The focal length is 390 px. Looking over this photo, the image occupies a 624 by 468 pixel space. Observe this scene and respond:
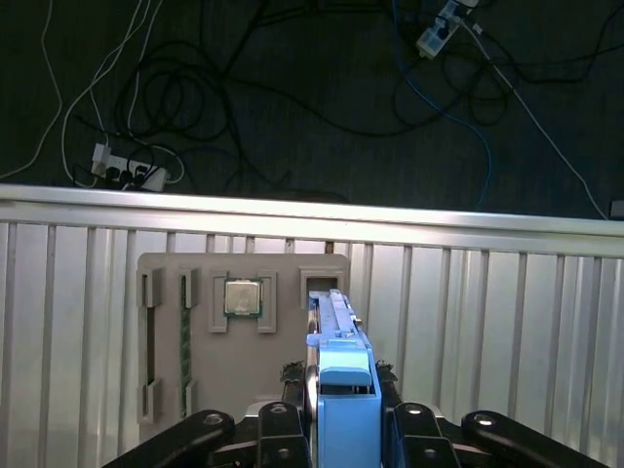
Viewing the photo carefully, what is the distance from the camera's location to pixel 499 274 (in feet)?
1.292

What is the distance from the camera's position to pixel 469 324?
15.50 inches

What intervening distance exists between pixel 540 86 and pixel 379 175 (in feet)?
1.948

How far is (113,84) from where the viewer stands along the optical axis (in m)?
1.206

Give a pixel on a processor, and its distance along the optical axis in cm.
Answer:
(242, 297), 36.7 cm

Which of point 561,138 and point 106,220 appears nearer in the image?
point 106,220

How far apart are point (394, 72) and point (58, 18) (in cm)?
107.3

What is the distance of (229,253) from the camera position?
0.379 meters

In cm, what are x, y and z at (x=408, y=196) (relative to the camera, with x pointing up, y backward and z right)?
(13.6, -123.1, 30.6)

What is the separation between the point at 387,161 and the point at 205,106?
599 mm

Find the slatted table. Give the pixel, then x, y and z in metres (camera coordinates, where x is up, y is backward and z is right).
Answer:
(487, 323), at (-0.087, -0.394, 0.181)

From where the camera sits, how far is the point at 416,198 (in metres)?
1.232

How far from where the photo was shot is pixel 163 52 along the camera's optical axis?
1.201 metres

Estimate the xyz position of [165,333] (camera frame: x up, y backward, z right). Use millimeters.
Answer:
(-93, -377, -144)

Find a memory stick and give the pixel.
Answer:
[183, 341]

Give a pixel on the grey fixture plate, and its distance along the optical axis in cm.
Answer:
(245, 381), 38.0 cm

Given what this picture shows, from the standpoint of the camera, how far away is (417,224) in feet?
1.283

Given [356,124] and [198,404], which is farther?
[356,124]

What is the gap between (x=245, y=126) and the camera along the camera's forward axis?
120.9 cm

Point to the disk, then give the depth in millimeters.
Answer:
(333, 316), 186 millimeters

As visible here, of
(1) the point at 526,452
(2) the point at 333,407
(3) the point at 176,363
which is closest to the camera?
(1) the point at 526,452

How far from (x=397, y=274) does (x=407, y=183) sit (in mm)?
890
